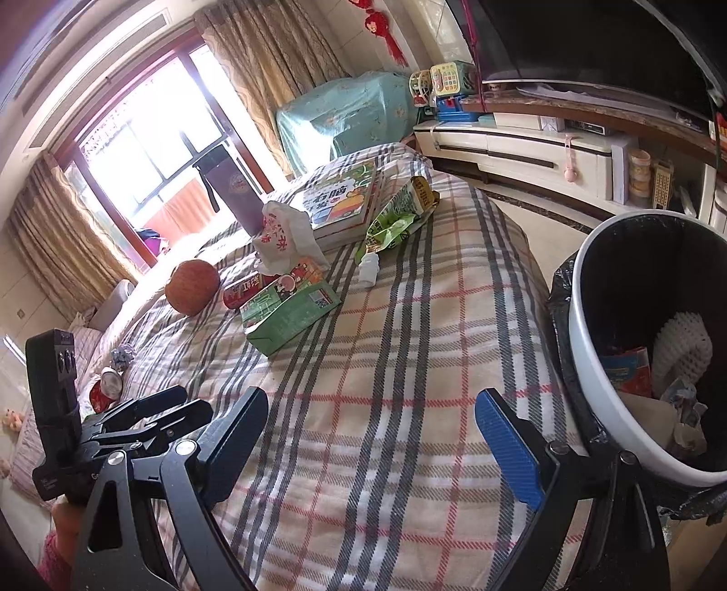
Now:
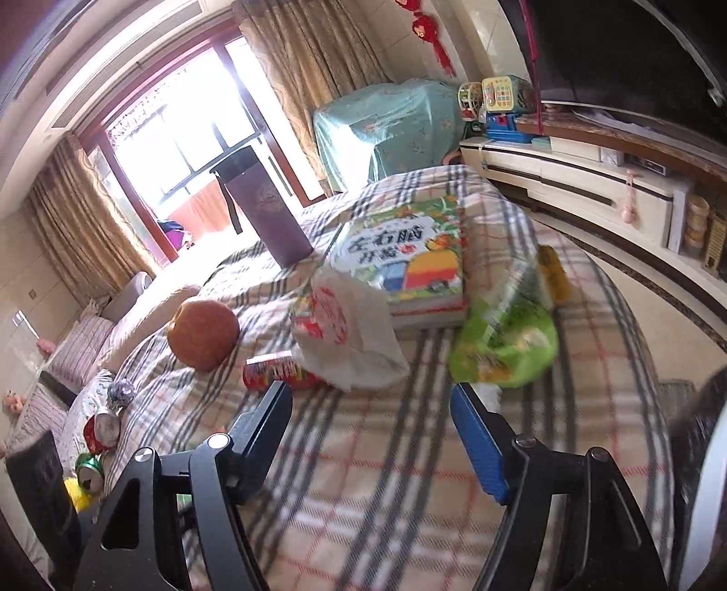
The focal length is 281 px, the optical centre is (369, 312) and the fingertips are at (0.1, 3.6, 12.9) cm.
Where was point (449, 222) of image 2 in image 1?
[365, 179]
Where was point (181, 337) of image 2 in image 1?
[176, 287]
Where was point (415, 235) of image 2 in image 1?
[341, 191]
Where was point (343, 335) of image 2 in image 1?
[283, 241]
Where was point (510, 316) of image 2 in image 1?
[387, 218]
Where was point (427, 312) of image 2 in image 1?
[341, 230]
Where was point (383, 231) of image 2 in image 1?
[320, 193]
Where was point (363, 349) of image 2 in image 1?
[296, 250]
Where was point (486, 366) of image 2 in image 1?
[368, 245]
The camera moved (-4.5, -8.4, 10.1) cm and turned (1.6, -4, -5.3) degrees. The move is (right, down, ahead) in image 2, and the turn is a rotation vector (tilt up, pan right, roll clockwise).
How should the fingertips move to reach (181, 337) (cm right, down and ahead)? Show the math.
In image 1: (176, 287)
Lens distortion: too large to triangulate
Estimated depth ≈ 27.7 cm
Right of the camera ≈ -22.2 cm
Down from the camera ≈ 2.9 cm
From the fingertips = (right, down, depth) − fingertips = (-22.2, 2.9, 27.7) − (0.1, 3.6, 12.9) = (-22.3, -0.7, 14.8) cm
Between the fingers? no
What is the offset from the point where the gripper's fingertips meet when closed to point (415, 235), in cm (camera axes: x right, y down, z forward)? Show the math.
In image 1: (341, 191)
Lens distortion: too large to triangulate
Estimated depth ≈ 27.3 cm
Right of the camera ≈ 4.7 cm
Down from the camera ≈ -7.8 cm
From the fingertips = (right, down, depth) − fingertips = (4.7, -7.8, 27.3) − (0.1, 3.6, 12.9) = (4.6, -11.4, 14.4) cm
Between the fingers? no
